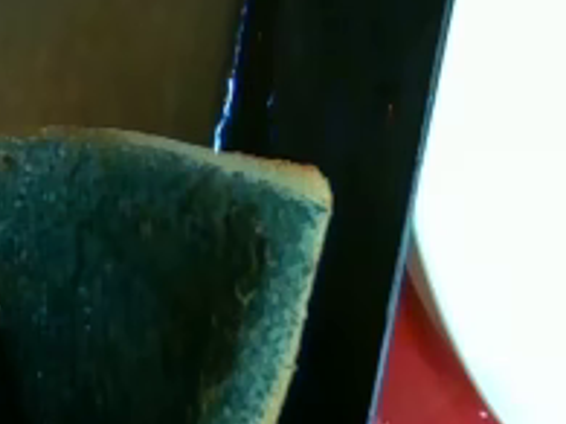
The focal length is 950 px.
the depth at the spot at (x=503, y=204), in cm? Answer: 16.7 cm
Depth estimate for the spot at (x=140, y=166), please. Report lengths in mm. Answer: 82 mm
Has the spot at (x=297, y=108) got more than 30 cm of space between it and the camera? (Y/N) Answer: N
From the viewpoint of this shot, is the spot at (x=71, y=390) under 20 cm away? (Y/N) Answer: Y
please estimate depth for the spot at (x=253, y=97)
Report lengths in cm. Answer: 13.9 cm
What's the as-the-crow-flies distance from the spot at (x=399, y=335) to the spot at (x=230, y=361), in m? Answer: 0.091 m
